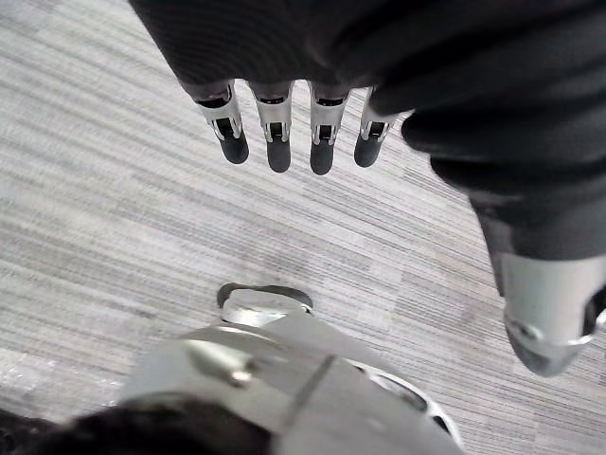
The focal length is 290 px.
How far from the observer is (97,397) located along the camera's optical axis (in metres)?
0.49

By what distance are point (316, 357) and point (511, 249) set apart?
0.537 feet

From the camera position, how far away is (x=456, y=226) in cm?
72.8

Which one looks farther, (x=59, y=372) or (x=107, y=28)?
(x=107, y=28)

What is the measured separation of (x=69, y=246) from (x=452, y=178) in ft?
2.00

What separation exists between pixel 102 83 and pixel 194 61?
61.5cm

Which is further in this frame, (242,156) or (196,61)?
(242,156)

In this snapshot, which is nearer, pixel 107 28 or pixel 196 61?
pixel 196 61

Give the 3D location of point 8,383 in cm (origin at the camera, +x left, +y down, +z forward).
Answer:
(48.8, 23.7, 45.4)

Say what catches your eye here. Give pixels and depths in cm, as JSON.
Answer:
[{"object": "floor", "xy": [114, 208], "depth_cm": 51.2}]

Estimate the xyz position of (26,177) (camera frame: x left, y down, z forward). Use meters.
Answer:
(0.479, -0.098, 0.481)

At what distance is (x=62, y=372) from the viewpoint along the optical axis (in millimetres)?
476

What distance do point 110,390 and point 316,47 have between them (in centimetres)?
63.0

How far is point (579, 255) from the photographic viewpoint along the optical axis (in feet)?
0.22

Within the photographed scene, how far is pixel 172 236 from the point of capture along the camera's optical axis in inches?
21.06

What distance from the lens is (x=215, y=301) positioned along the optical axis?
0.55 metres

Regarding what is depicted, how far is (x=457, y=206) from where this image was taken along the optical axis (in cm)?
73.3

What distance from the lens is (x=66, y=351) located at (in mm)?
480
